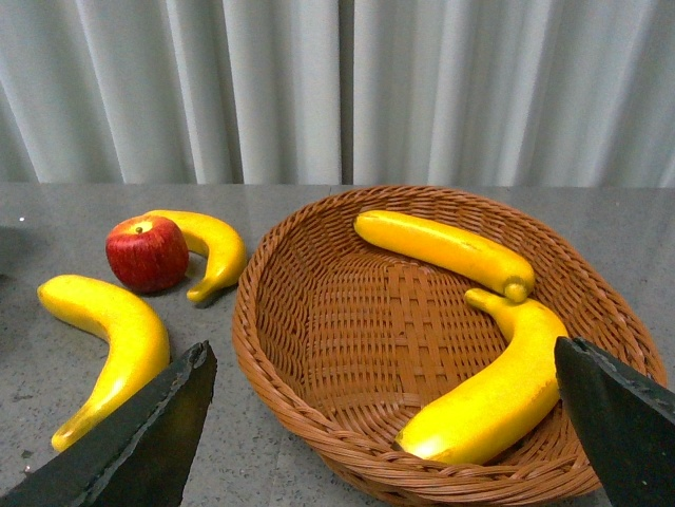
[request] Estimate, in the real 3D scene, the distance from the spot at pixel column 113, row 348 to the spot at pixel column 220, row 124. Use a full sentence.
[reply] The spot at pixel column 220, row 124 lies at a distance from the spot at pixel column 113, row 348 of about 44.4 cm.
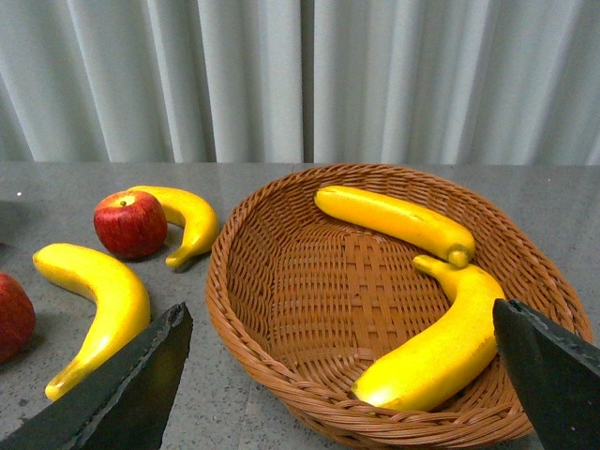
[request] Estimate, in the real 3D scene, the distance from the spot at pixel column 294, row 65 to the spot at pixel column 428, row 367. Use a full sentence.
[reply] The spot at pixel column 428, row 367 lies at a distance from the spot at pixel column 294, row 65 of about 50.9 cm.
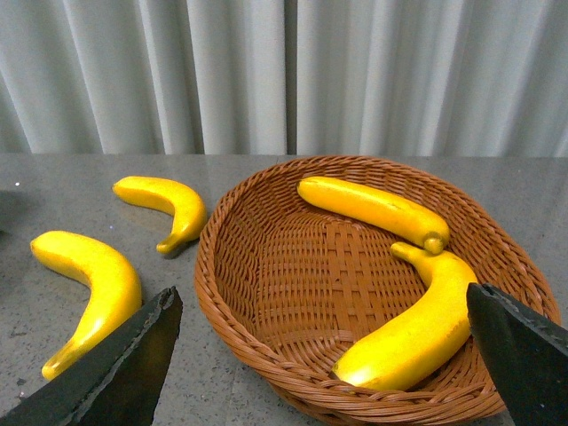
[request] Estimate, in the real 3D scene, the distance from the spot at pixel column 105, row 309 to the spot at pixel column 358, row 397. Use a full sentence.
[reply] The spot at pixel column 358, row 397 lies at a distance from the spot at pixel column 105, row 309 of about 19.7 cm.
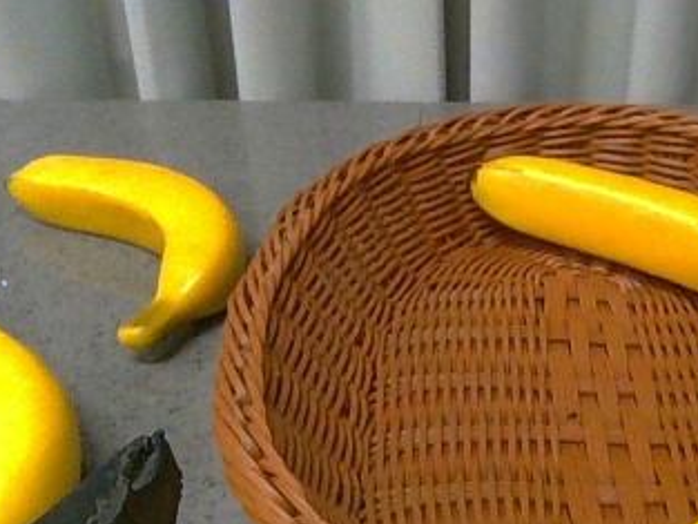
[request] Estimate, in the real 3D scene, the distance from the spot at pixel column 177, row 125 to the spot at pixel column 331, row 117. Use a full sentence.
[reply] The spot at pixel column 331, row 117 lies at a distance from the spot at pixel column 177, row 125 of about 10.8 cm.
